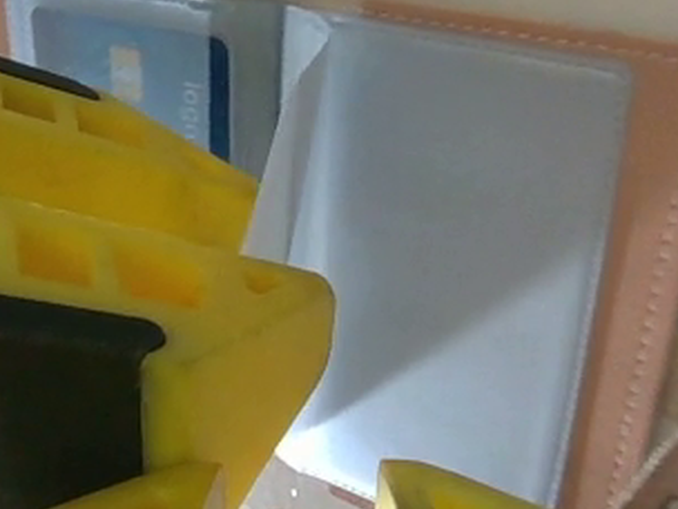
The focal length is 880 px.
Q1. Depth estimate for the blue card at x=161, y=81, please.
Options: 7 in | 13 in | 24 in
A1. 7 in

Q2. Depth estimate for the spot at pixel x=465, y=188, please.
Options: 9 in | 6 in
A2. 6 in

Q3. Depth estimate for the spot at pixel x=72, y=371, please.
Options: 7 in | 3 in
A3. 3 in

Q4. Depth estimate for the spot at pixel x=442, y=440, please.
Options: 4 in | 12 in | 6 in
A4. 6 in

